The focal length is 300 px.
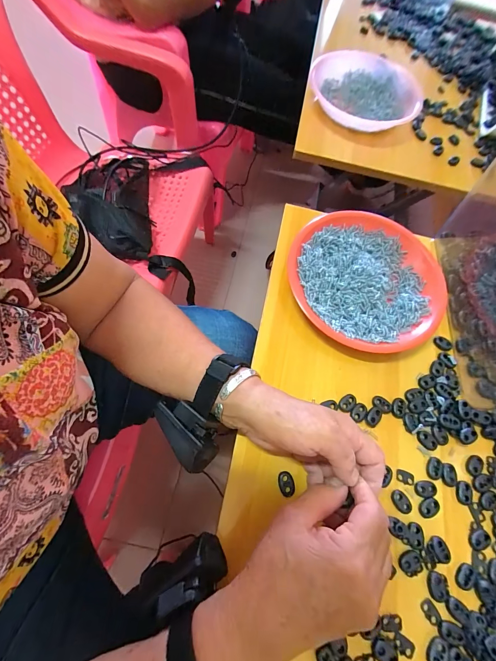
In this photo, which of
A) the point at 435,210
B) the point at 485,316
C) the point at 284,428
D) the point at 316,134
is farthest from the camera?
the point at 435,210

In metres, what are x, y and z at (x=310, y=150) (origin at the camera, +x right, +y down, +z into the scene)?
(0.102, -0.295, 0.482)

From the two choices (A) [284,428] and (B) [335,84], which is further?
(B) [335,84]

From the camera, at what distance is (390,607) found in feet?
0.861

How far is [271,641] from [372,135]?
0.637 m

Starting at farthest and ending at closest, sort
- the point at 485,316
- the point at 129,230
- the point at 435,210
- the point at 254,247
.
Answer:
the point at 254,247 → the point at 435,210 → the point at 129,230 → the point at 485,316

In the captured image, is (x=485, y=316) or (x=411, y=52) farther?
(x=411, y=52)

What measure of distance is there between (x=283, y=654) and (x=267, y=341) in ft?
0.843

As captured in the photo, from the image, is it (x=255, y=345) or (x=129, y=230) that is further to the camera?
(x=129, y=230)

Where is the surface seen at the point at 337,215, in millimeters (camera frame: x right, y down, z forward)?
(119, -154, 393)

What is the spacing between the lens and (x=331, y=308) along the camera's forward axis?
1.161 feet

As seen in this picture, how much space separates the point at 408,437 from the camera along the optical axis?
0.321 m

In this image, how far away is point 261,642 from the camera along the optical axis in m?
0.186

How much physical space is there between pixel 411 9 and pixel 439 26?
7.7cm

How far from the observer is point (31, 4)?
48.8 cm

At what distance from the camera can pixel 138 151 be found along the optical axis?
66.2cm

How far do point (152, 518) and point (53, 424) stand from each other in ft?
2.969

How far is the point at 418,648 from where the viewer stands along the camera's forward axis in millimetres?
254

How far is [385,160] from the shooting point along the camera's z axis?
1.596 feet

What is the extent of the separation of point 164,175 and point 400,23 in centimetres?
59.5

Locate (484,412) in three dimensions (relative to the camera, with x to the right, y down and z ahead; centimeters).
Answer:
(26.2, 9.1, 32.8)

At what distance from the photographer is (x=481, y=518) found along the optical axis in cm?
29.7

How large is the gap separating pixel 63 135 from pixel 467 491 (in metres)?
0.888
